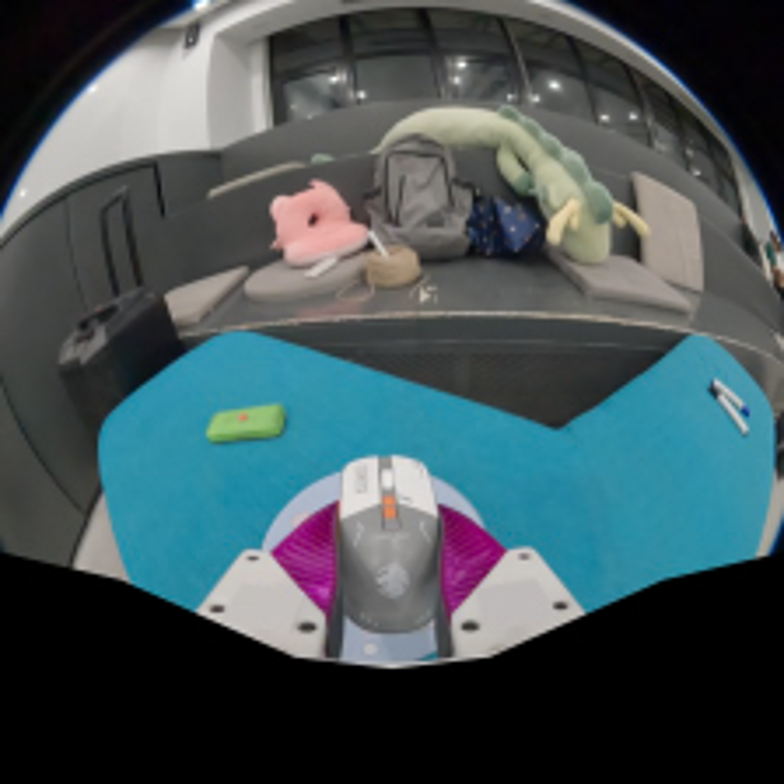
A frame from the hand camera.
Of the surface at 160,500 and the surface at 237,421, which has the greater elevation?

The surface at 237,421.

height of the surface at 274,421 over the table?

Approx. 2.0 cm.

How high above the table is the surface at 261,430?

Approx. 1.7 cm.

